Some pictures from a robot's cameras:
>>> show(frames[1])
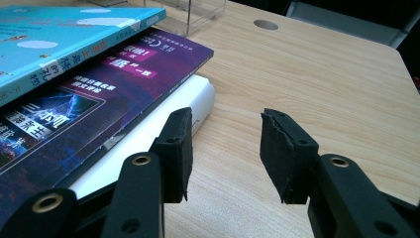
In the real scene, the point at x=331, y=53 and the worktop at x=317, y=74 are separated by 92 mm, point to point.
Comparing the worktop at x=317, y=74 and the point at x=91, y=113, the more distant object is the worktop at x=317, y=74.
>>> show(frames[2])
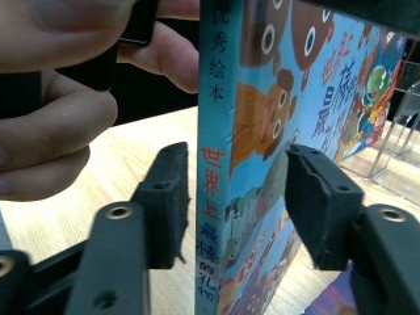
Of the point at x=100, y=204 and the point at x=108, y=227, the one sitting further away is the point at x=100, y=204.
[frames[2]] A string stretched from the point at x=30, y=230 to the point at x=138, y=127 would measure 222 mm.
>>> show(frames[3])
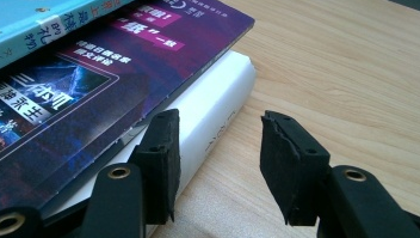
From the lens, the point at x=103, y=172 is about 68 mm away.
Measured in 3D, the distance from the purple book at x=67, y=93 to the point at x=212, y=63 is 83 mm.
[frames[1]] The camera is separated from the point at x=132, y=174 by 64 mm.
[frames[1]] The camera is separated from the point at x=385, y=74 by 334 mm.
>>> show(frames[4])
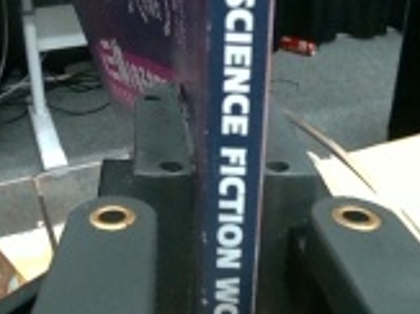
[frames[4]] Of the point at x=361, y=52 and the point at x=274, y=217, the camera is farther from the point at x=361, y=52.
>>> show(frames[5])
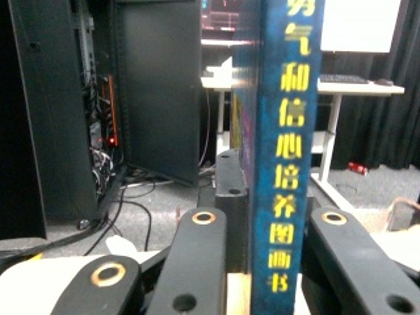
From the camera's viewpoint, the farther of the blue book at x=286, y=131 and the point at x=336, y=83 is the point at x=336, y=83.
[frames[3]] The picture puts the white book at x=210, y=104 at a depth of 139 mm.
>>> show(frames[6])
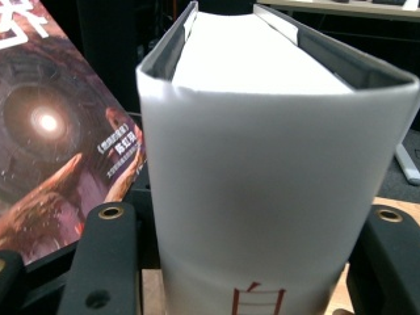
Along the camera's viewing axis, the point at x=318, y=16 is 1499 mm out.
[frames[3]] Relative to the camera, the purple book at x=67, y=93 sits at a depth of 114 mm.
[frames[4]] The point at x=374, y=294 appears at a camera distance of 63 mm.
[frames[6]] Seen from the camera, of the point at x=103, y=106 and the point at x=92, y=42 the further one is the point at x=92, y=42.
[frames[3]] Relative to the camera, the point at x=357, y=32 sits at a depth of 324 mm.
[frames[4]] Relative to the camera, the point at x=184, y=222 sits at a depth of 83 mm.
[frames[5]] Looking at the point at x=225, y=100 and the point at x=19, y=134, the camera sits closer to the point at x=19, y=134.
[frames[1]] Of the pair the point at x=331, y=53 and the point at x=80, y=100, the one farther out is the point at x=331, y=53.
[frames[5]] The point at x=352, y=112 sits 2061 mm from the camera.
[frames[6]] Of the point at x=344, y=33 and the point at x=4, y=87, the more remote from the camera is the point at x=344, y=33.
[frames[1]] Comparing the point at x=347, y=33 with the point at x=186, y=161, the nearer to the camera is the point at x=186, y=161.
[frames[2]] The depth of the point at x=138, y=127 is 443 mm.
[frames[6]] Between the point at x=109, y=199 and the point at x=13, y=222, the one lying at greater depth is the point at x=109, y=199.
